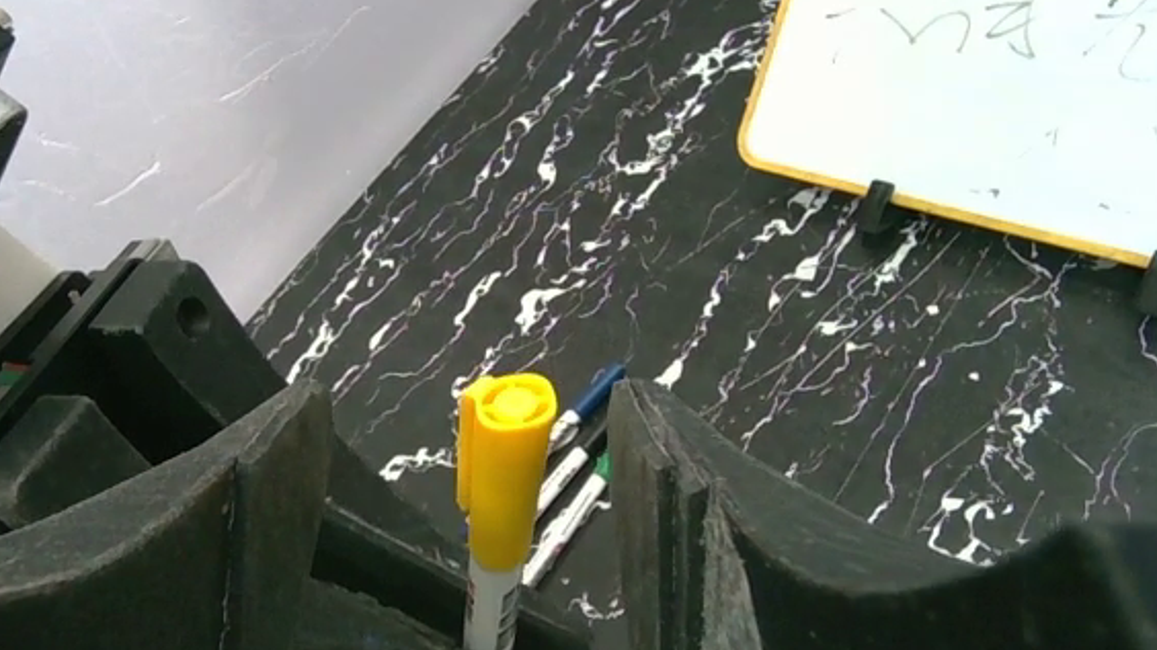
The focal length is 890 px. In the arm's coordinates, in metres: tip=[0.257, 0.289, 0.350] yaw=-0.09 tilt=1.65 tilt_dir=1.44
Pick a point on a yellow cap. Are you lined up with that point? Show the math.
Yellow cap: pixel (505, 402)
Where the gripper would land, going straight down: below the image
Error right in the image ≈ 0.012 m
Error up in the image ≈ -0.014 m (measured parallel to the ground, though from here the point appears above the landing spot)
Image right, in the arm's axes = (cos(yaw), sin(yaw)) = (cos(-0.09), sin(-0.09)) = (0.996, -0.090)
Image up, in the arm's axes = (-sin(yaw), cos(yaw)) = (0.090, 0.996)
Move = error right × image right + error up × image up = 0.012 × (0.996, -0.090) + (-0.014) × (0.090, 0.996) = (0.011, -0.015) m
Target = tip + move = (0.257, 0.289) + (0.011, -0.015) = (0.268, 0.274) m
Length of the move = √(0.011² + (-0.015)²) = 0.019 m
Lined up (within 0.02 m)? 0.019 < 0.02, so yes
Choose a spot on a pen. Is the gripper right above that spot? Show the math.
Pen: pixel (583, 413)
Where the gripper would land, going straight down: below the image
Error right in the image ≈ -0.087 m
Error up in the image ≈ 0.239 m
Image right, in the arm's axes = (cos(yaw), sin(yaw)) = (cos(-0.09), sin(-0.09)) = (0.996, -0.090)
Image up, in the arm's axes = (-sin(yaw), cos(yaw)) = (0.090, 0.996)
Move = error right × image right + error up × image up = -0.087 × (0.996, -0.090) + 0.239 × (0.090, 0.996) = (-0.065, 0.246) m
Target = tip + move = (0.257, 0.289) + (-0.065, 0.246) = (0.192, 0.535) m
Length of the move = √((-0.065)² + 0.246²) = 0.254 m
Lined up (within 0.02 m)? 0.254 ≥ 0.02, so no
